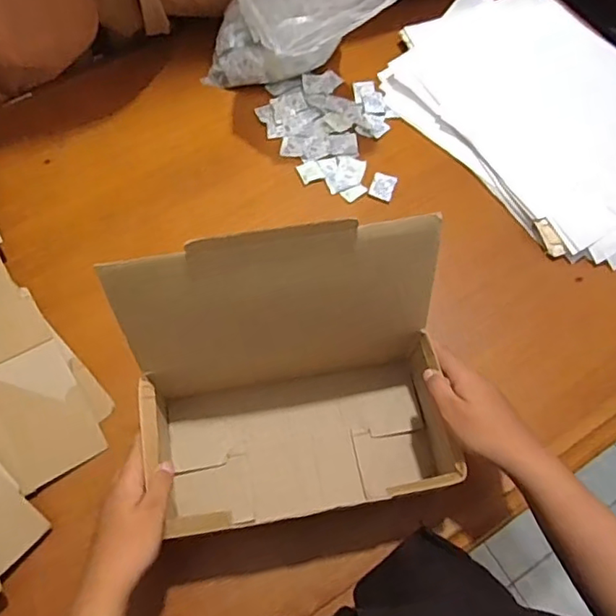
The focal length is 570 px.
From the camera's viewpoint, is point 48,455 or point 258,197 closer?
point 48,455

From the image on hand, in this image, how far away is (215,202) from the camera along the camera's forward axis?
0.72 m

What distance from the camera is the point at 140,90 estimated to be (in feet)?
2.63

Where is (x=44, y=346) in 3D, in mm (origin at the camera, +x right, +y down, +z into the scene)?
(-288, 42, 617)

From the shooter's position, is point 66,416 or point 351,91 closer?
point 66,416

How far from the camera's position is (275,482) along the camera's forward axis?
58.0cm

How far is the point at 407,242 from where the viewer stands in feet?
1.50

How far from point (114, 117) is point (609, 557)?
753mm

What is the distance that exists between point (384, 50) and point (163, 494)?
658 millimetres

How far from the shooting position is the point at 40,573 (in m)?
0.54

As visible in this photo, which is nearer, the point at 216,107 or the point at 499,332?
the point at 499,332

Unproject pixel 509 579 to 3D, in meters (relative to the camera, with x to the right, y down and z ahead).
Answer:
(0.427, 0.576, 1.200)

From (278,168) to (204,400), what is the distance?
315mm

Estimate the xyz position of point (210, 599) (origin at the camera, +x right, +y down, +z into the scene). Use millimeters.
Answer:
(-93, 278, 539)

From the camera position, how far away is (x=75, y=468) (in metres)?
0.58

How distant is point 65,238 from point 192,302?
1.063 ft

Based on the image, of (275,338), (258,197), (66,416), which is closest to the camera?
(275,338)

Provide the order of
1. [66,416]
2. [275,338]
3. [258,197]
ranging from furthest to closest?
[258,197], [66,416], [275,338]

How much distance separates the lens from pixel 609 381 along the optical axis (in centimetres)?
63.0

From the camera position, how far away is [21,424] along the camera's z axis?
579 millimetres

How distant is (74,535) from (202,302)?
29.2 cm

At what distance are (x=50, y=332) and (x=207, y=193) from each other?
25.4 cm

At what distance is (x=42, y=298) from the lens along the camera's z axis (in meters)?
0.66
